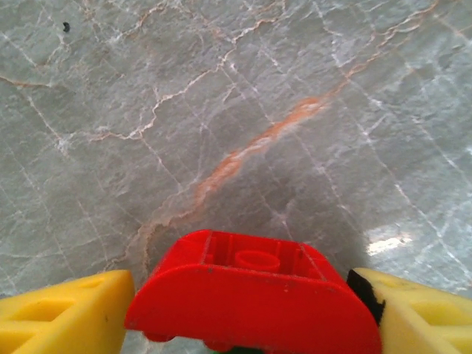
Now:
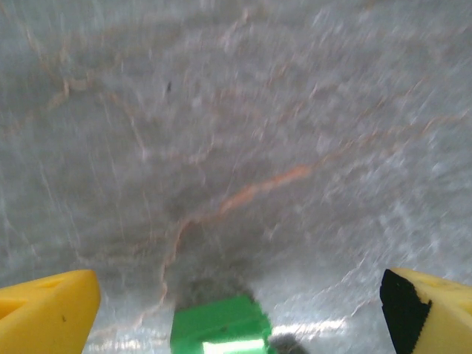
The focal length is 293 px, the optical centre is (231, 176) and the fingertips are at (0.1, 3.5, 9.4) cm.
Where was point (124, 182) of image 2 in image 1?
[47, 194]
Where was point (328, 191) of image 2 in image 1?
[365, 126]
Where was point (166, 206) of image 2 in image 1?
[116, 213]
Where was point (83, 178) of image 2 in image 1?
out of view
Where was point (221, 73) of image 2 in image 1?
out of view
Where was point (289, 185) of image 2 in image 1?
[296, 133]
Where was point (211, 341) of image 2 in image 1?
out of view
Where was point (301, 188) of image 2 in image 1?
[319, 134]
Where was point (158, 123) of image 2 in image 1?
[68, 91]
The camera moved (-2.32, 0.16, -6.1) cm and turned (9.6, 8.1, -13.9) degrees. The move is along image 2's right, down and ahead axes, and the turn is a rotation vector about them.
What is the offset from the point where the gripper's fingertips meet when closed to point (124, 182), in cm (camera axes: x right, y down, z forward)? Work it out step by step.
Match in image 1: (47, 194)
Lens distortion: small
Corrected for the turn = (47, 194) rotated by (-9.6, -8.1, 13.9) degrees = (-24, 192)
Disparity in x = -24 - 124 = -148 px
Pixels from centre = -24 - 231 = -255 px
Depth = (focal length * move right - pixels from centre * move ahead) / disparity = (293 * (-2.32) - (-255) * (-6.1)) / (-148) = (-679.76 - 1555.5) / (-148) = -2235.26 / (-148) = 15.1 cm
Right of the camera = (x - centre x) * depth / focal length = (124 - 231) * 15.1 / 293 = -5.5 cm
Down from the camera = (y - centre y) * depth / focal length = (182 - 176) * 15.1 / 293 = 0.3 cm
Offset = (right, down, depth) - fingertips = (-5.5, 0.3, 15.1) - (0.1, 3.5, 9.4) = (-5.6, -3.2, 5.7) cm
Between the fingers? no
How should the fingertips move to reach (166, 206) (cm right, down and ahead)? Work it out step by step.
Match in image 1: (116, 213)
Lens distortion: small
Corrected for the turn = (116, 213) rotated by (-9.6, -8.1, 13.9) degrees = (48, 231)
Disparity in x = 48 - 166 = -118 px
Pixels from centre = 48 - 231 = -183 px
Depth = (focal length * move right - pixels from centre * move ahead) / disparity = (293 * (-2.32) - (-183) * (-6.1)) / (-118) = (-679.76 - 1116.3) / (-118) = -1796.06 / (-118) = 15.2 cm
Right of the camera = (x - centre x) * depth / focal length = (166 - 231) * 15.2 / 293 = -3.4 cm
Down from the camera = (y - centre y) * depth / focal length = (206 - 176) * 15.2 / 293 = 1.6 cm
Offset = (right, down, depth) - fingertips = (-3.4, 1.6, 15.2) - (0.1, 3.5, 9.4) = (-3.5, -1.9, 5.8) cm
Between the fingers? no
